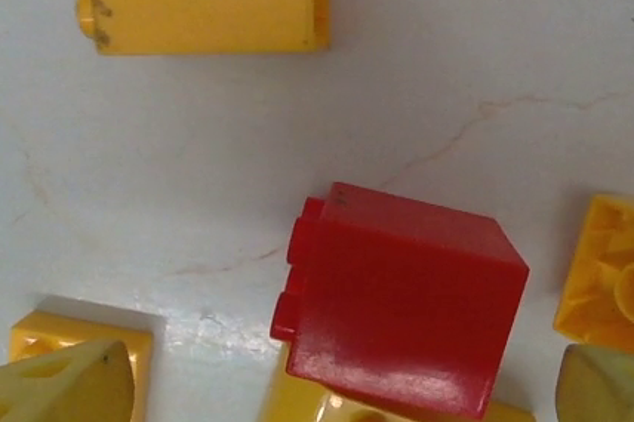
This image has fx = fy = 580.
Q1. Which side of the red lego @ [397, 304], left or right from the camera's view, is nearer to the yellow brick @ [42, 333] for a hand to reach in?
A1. Left

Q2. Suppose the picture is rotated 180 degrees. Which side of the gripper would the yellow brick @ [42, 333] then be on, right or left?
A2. Right

